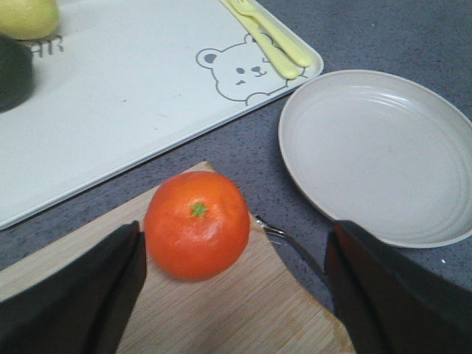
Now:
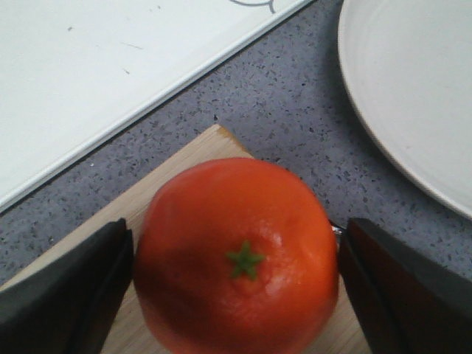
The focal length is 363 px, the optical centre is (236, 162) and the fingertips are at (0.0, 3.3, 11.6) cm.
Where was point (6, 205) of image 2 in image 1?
[72, 194]
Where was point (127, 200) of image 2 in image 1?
[143, 198]
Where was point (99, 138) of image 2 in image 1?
[135, 161]
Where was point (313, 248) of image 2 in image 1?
[233, 209]
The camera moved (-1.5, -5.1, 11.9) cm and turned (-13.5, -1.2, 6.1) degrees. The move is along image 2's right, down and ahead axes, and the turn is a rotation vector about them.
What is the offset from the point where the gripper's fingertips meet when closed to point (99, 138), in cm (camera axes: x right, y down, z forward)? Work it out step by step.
Match in image 1: (135, 161)
Lens distortion: small
Without the rotation = (135, 161) rotated by (13.5, 1.2, -6.1) degrees = (137, 85)
Parallax in y = 85 - 138 = -53 px
Pixels from centre = 85 - 162 = -77 px
Depth = (focal length * move down - pixels from centre * move ahead) / parallax = (363 * (-5.1) - (-77) * 11.9) / (-53) = (-1851.3 - (-916.3)) / (-53) = -935 / (-53) = 17.6 cm
Right of the camera = (x - centre x) * depth / focal length = (99 - 236) * 17.6 / 363 = -6.6 cm
Down from the camera = (y - centre y) * depth / focal length = (138 - 162) * 17.6 / 363 = -1.2 cm
From the fingertips = (right, down, depth) - fingertips = (-6.6, -1.2, 17.6) - (0.0, 3.3, 11.6) = (-6.6, -4.5, 6.0) cm
If I closed now, would that point be between the fingertips? no
